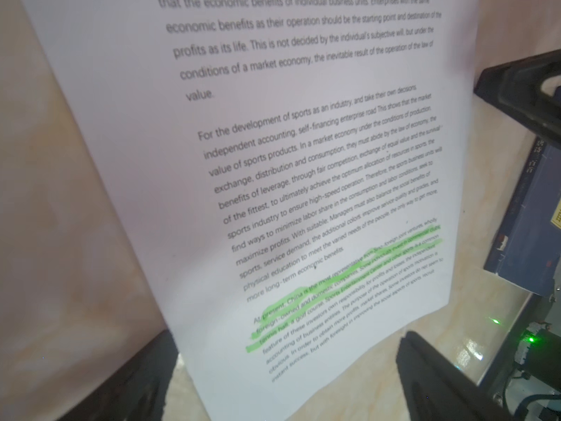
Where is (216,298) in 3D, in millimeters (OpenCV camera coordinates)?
(-28, 36, 105)

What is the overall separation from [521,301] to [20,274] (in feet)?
1.621

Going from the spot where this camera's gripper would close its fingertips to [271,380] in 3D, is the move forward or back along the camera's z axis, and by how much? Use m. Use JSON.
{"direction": "forward", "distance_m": 0.036}

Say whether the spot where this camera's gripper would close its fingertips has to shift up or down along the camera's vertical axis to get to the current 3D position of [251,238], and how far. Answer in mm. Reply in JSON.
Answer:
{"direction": "up", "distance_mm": 39}

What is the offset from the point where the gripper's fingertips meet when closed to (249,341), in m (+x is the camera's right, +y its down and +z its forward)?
(-0.017, 0.010, 0.024)

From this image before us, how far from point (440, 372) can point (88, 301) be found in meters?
0.116

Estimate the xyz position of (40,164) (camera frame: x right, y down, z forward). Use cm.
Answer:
(-6.9, -1.3, 7.0)

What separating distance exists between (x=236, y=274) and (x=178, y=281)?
0.93 inches

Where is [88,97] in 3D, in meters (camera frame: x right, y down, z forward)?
(-0.057, -0.031, 0.072)

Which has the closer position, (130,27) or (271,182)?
(130,27)

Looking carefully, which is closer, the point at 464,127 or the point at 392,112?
the point at 392,112

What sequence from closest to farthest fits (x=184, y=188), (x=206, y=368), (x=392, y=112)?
1. (x=184, y=188)
2. (x=206, y=368)
3. (x=392, y=112)

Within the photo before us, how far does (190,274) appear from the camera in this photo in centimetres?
9.7

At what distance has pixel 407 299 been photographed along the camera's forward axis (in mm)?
179

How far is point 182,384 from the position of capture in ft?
0.348

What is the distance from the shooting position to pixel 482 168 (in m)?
0.190

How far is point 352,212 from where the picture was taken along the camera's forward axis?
0.132 m

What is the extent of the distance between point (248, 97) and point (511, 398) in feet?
1.693

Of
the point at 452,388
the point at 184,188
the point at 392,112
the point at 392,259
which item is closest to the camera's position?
the point at 452,388

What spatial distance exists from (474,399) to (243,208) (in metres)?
0.091

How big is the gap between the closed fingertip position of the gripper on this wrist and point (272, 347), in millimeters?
36

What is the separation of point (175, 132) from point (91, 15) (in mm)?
35

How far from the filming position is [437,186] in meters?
0.165

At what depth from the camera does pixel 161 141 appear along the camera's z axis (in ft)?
0.271

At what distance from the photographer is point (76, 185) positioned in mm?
75

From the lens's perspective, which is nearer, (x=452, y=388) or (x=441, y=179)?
(x=452, y=388)

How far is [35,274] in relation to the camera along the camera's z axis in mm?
75
